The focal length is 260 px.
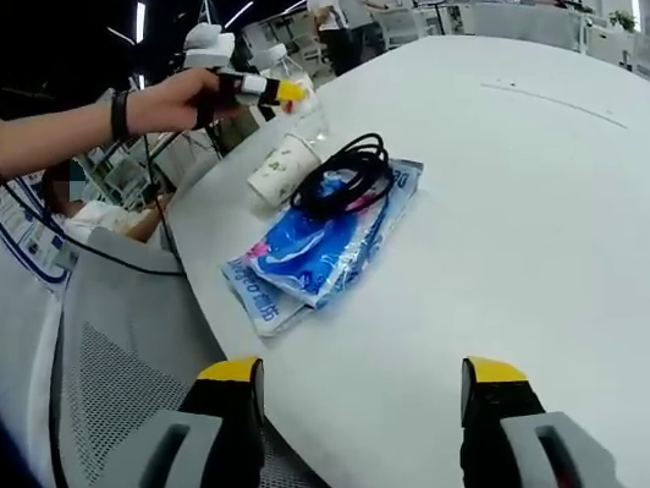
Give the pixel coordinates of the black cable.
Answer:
(346,170)

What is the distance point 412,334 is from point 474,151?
21.9 centimetres

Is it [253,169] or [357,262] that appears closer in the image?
[357,262]

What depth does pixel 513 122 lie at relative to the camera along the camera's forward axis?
250mm

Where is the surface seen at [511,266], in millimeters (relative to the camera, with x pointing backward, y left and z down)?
(-157, -140, 17)

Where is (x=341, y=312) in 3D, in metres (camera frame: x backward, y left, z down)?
(-0.199, -0.012, 0.054)

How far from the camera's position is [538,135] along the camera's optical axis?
0.719 feet

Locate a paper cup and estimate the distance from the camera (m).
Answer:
[280,170], 0.294 m

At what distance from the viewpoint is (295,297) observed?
21.5cm

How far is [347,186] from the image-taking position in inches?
8.53

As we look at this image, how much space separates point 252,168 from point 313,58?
15.187ft

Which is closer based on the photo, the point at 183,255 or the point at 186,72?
the point at 186,72

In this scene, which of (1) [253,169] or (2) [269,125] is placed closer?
(1) [253,169]

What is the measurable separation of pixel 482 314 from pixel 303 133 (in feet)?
1.20

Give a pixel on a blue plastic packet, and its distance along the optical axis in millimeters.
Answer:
(319, 247), 224 millimeters

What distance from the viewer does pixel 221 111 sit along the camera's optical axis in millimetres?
305

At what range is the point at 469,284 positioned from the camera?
166mm

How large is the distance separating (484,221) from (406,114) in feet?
0.82

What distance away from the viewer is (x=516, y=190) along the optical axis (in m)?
0.19

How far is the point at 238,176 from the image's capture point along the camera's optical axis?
454 mm
